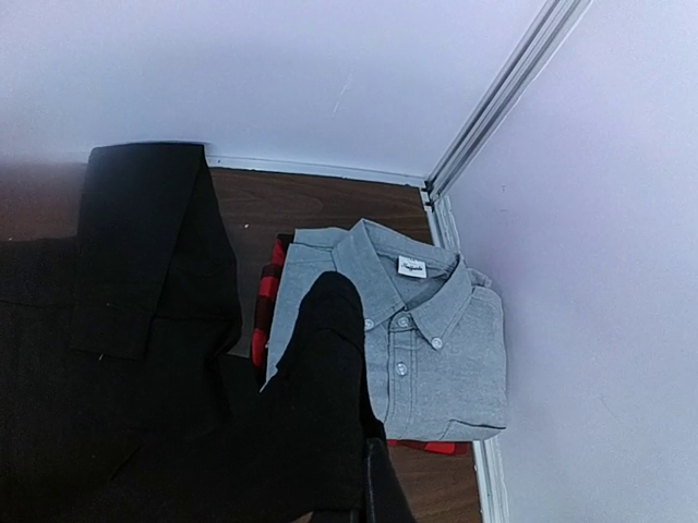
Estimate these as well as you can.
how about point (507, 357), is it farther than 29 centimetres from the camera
Yes
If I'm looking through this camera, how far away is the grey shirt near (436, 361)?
Approx. 37.2 centimetres
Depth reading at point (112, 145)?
Approx. 44.9 centimetres
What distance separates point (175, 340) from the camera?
Approx. 35.5 centimetres
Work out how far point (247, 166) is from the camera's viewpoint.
Approx. 51.3 centimetres
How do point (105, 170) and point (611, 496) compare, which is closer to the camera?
Point (611, 496)
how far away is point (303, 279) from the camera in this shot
Approx. 39.4 centimetres
